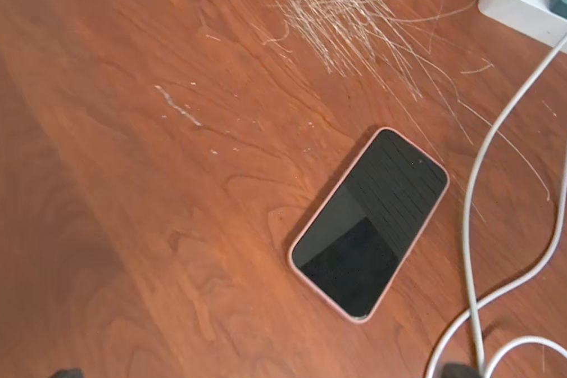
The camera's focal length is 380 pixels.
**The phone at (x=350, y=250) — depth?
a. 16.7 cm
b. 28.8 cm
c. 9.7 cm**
b

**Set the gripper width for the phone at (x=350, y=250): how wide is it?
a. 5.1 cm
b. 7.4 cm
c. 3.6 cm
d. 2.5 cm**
b

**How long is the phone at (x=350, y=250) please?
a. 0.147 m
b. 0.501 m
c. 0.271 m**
a

